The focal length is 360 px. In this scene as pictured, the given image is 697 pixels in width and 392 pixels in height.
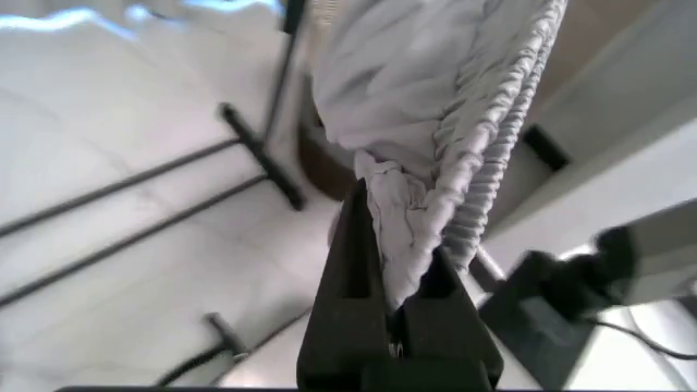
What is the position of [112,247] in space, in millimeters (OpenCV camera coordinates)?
(-538, 114, 784)

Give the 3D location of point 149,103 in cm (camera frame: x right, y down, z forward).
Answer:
(-57.4, -26.9, 99.3)

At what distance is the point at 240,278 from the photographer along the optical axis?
2.812 feet

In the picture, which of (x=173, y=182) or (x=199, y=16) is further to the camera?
(x=199, y=16)

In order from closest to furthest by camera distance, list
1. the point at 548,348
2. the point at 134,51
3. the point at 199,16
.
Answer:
the point at 548,348 < the point at 134,51 < the point at 199,16

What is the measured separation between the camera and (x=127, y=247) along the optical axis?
79.5cm

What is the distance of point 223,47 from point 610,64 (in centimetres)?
135.5

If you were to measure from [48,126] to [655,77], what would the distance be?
1830 mm

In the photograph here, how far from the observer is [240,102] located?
1.115 meters

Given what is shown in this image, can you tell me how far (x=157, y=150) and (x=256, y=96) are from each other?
1.210 ft

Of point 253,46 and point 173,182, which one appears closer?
point 173,182

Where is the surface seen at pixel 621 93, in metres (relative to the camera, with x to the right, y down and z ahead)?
(0.978, -0.378, 1.258)

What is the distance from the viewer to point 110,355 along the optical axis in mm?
690

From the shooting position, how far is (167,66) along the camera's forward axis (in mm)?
1077

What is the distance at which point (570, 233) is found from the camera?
0.940 m

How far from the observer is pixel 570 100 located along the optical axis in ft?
4.487

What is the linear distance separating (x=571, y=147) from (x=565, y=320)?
1.192m

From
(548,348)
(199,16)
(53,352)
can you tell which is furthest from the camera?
(199,16)

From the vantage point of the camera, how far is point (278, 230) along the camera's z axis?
95.4 centimetres

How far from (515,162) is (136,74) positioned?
55.77 inches

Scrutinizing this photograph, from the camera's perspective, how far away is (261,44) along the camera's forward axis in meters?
1.282

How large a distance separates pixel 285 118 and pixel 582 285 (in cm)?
92.8

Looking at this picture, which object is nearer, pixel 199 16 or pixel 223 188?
pixel 223 188
